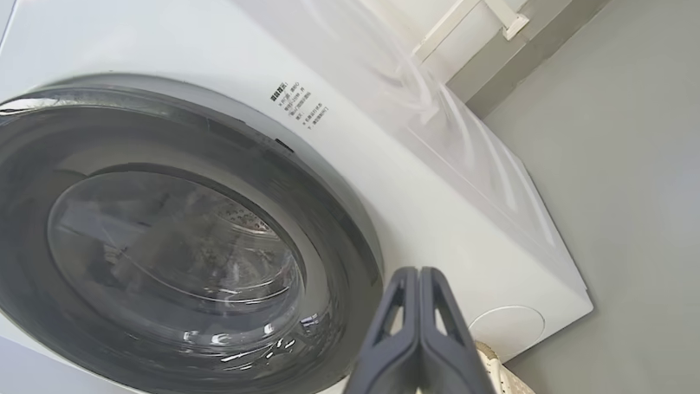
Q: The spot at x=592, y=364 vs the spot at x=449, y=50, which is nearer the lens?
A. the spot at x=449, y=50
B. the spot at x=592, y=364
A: B. the spot at x=592, y=364
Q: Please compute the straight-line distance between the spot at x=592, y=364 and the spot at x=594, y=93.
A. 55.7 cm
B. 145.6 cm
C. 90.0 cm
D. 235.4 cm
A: A. 55.7 cm
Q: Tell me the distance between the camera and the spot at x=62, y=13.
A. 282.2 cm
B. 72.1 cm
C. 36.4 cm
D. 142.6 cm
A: C. 36.4 cm
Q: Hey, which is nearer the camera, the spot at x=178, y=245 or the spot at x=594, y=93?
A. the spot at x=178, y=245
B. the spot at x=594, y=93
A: A. the spot at x=178, y=245
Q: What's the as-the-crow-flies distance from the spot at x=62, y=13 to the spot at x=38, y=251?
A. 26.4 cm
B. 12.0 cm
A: A. 26.4 cm
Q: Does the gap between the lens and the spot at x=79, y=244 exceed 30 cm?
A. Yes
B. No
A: A. Yes
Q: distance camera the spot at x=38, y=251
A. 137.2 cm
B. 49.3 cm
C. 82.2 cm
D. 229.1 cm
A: B. 49.3 cm
